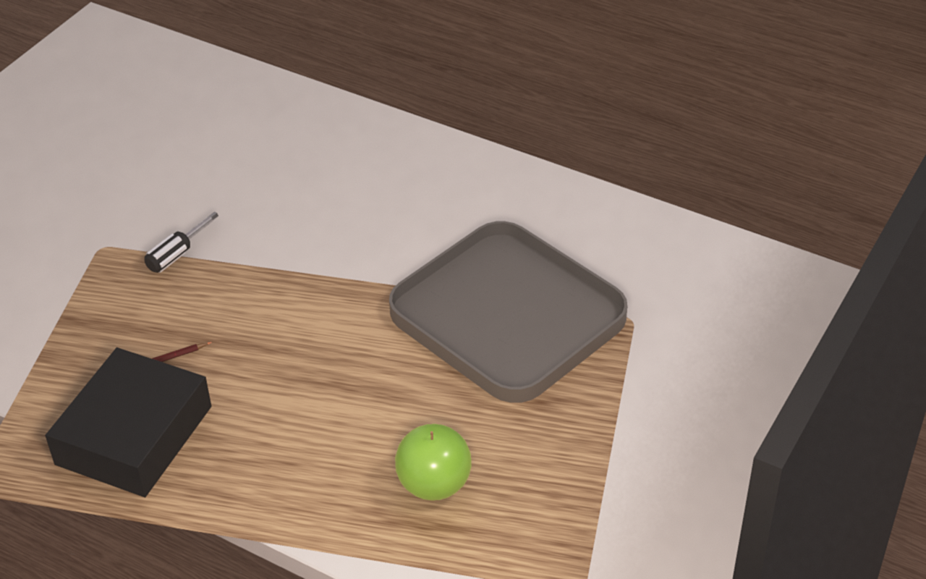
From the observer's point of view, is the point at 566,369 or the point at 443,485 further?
the point at 566,369

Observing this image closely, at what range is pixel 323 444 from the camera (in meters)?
1.582

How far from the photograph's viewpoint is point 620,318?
1672mm

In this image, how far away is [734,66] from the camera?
10.247ft

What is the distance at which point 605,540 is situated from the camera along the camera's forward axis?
1491mm

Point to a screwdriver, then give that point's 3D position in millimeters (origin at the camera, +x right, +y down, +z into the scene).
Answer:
(173,247), at (-328, -48, 1764)

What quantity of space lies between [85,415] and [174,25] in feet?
6.079

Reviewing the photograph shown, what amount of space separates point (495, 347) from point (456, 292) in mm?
96

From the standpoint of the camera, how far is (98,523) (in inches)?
92.11

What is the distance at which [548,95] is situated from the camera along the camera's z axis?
306.7 cm

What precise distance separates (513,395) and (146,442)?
374mm

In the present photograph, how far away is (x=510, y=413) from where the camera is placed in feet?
5.271

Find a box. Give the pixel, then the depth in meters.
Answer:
(129, 421), 1.545 meters

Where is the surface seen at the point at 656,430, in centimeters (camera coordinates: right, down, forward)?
(19.7, 14.4, 158.7)

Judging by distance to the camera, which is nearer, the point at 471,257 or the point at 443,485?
the point at 443,485

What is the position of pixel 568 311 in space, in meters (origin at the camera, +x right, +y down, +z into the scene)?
(0.115, 0.024, 1.706)

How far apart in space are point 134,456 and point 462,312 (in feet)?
1.307

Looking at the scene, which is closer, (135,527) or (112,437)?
(112,437)

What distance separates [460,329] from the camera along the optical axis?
169.0 centimetres
